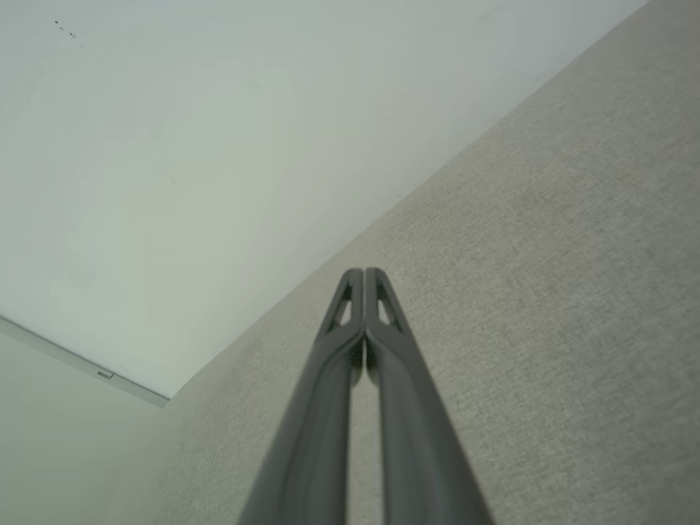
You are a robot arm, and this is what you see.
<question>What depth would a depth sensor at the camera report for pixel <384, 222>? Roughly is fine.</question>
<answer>About 0.45 m from the camera.</answer>
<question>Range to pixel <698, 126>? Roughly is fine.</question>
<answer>Around 0.20 m.</answer>
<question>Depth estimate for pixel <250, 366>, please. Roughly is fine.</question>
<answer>It's 0.47 m away.</answer>
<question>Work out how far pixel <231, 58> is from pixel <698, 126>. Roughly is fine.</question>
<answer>I'd say 0.57 m.</answer>
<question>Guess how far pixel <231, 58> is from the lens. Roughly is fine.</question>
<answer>It's about 0.55 m away.</answer>
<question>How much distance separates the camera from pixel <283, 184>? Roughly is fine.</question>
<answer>0.65 m.</answer>
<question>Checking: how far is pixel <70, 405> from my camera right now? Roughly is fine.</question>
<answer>0.91 m or so.</answer>
